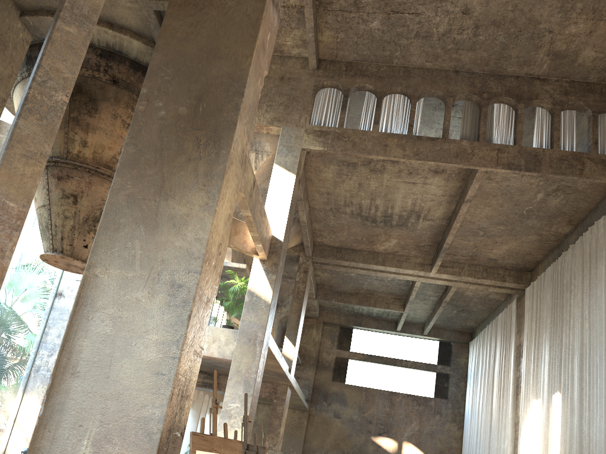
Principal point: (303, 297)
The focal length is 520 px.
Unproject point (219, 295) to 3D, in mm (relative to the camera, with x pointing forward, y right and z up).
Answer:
(17508, -2819, 47)

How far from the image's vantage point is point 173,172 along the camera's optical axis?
5.06 meters

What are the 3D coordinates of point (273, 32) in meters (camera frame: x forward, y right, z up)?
(6.07, -0.35, 3.10)

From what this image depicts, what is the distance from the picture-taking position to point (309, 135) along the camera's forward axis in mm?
13102

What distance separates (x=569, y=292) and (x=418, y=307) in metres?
10.7

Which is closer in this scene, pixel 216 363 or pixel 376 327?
pixel 216 363

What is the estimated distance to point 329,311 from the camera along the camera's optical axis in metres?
28.7

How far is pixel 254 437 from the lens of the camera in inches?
242

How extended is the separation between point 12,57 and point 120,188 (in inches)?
136

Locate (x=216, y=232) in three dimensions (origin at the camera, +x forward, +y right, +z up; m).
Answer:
(4.99, -0.83, 0.62)

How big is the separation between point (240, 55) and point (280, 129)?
8.16m

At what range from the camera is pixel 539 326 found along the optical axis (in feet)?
55.8

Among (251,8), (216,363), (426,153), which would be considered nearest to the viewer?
(251,8)

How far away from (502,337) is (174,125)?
1875cm

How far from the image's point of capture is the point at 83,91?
724 centimetres

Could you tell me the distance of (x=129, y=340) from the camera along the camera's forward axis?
15.0 ft

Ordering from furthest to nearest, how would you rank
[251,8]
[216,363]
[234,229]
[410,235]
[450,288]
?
[450,288] > [410,235] > [216,363] > [234,229] > [251,8]

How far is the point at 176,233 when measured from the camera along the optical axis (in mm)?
4849

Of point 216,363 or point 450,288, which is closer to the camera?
point 216,363

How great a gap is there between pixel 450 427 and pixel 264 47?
24348 mm

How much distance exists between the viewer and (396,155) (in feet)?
41.8

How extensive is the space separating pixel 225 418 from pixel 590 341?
9256 millimetres
